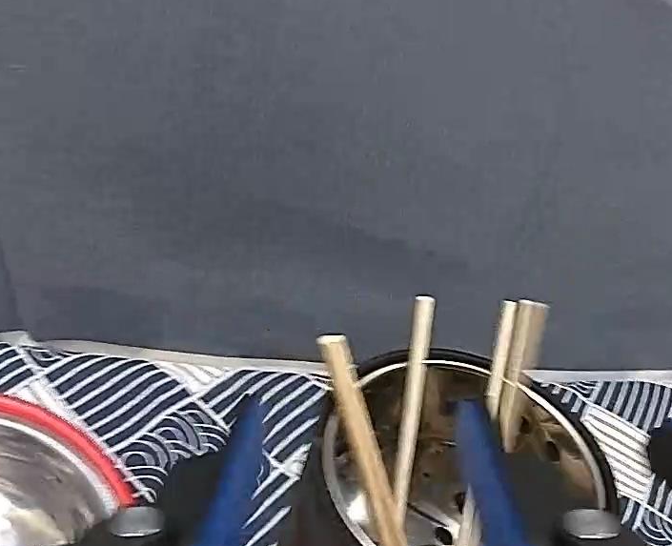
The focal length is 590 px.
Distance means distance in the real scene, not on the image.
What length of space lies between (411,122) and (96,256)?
200mm

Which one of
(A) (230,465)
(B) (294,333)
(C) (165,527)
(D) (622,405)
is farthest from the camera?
(D) (622,405)

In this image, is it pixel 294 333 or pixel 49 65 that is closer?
pixel 49 65

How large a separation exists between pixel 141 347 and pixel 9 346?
3.77 inches

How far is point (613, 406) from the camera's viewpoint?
1.471ft

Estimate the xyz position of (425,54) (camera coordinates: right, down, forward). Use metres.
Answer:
(0.046, -0.113, 0.285)

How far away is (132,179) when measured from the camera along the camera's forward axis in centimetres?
30.7

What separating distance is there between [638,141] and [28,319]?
417 millimetres

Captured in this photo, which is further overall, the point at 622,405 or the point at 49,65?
the point at 622,405

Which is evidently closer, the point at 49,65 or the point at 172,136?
the point at 49,65

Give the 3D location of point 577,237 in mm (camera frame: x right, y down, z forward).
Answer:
(164, -24, 375)

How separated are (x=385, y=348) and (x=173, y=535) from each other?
1.101 feet

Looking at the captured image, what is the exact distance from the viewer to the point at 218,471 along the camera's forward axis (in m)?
0.103

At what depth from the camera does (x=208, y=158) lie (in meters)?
0.306

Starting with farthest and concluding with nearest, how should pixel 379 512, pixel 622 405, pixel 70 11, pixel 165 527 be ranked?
pixel 622 405 > pixel 70 11 > pixel 379 512 > pixel 165 527

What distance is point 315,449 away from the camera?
16.9 centimetres

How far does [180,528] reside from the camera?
3.41 inches

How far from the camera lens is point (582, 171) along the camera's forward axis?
342 millimetres

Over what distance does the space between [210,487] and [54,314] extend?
12.00 inches

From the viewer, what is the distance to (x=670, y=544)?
1.118 feet

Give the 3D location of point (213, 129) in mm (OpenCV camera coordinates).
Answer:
(-65, -75, 296)

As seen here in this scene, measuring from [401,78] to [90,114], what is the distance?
6.47 inches

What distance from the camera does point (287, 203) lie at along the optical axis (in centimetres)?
33.0
